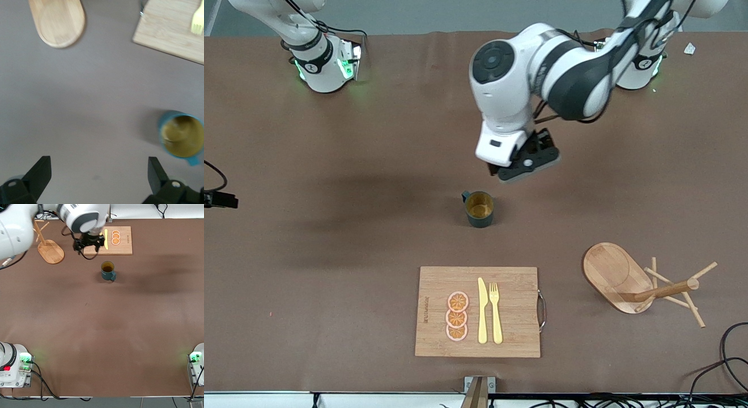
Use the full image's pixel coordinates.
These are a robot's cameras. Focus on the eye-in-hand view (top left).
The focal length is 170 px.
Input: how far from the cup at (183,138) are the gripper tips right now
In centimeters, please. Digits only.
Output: 27
